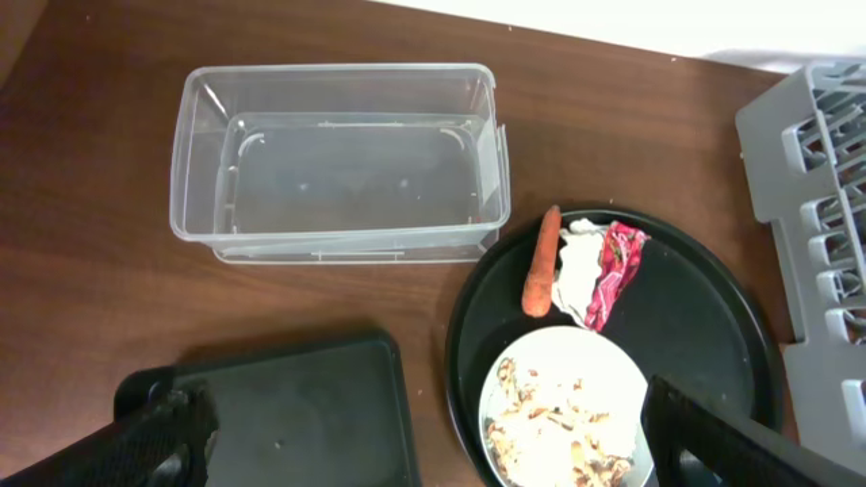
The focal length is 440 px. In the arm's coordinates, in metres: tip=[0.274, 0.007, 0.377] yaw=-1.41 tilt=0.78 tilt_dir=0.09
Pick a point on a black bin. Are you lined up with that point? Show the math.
Black bin: at (299, 420)
Going straight down, the gripper lands at: (407, 391)
Gap right in the image ≈ -0.110 m
Gap up in the image ≈ -0.029 m
Image right, in the arm's axes = (cos(yaw), sin(yaw)) = (cos(-1.41), sin(-1.41)) = (0.160, -0.987)
Image up, in the arm's axes = (-sin(yaw), cos(yaw)) = (0.987, 0.160)
Move = gap right × image right + gap up × image up = -0.110 × (0.160, -0.987) + (-0.029) × (0.987, 0.160) = (-0.046, 0.104) m
Goal = tip + move = (0.274, 0.007) + (-0.046, 0.104) = (0.228, 0.111) m
Distance to move = √((-0.046)² + 0.104²) = 0.114 m
Lined up (within 0.02 m)? 0.114 ≥ 0.02, so no
